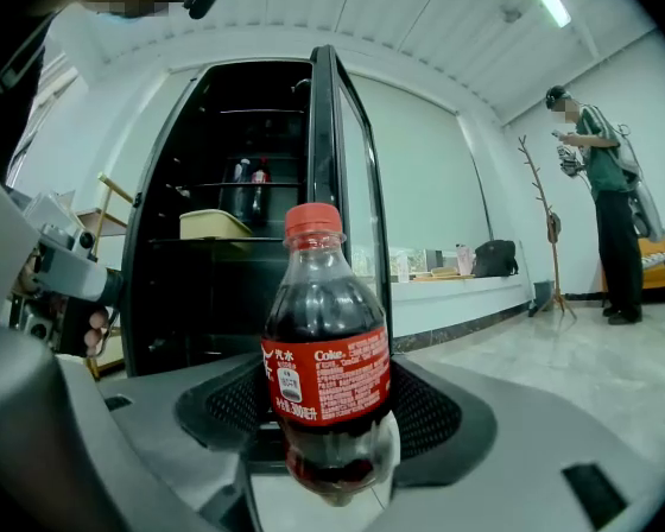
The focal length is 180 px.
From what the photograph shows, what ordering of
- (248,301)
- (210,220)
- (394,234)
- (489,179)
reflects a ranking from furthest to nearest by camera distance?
(489,179), (394,234), (248,301), (210,220)

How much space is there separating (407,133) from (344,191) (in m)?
1.741

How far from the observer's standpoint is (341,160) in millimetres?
250

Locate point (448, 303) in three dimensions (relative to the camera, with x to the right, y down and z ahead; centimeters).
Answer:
(71.4, 23.4, 98.6)

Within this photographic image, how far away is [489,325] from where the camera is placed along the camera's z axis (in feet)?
3.578

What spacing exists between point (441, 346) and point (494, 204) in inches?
67.47

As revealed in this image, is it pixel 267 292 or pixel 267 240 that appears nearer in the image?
pixel 267 240

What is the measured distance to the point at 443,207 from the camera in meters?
1.367

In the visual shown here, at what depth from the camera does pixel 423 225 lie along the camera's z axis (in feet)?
4.193

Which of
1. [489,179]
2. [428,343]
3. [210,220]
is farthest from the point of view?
[489,179]

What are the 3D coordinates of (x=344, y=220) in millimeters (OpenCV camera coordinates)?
(17, -62, 239)

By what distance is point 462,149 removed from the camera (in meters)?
1.604

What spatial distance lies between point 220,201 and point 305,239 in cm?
63.1

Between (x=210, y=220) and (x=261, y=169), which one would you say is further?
(x=261, y=169)

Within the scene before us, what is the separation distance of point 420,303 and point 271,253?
0.833m

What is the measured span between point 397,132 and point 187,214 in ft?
5.785

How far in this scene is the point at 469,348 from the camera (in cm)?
80.1

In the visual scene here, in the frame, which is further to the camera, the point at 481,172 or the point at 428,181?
the point at 481,172

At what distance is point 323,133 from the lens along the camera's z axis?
0.848 feet

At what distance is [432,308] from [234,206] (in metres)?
1.097

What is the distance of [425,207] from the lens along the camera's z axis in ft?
4.283

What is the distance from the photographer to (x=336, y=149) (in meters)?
0.251

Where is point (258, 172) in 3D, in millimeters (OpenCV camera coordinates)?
(-250, -313, 536)
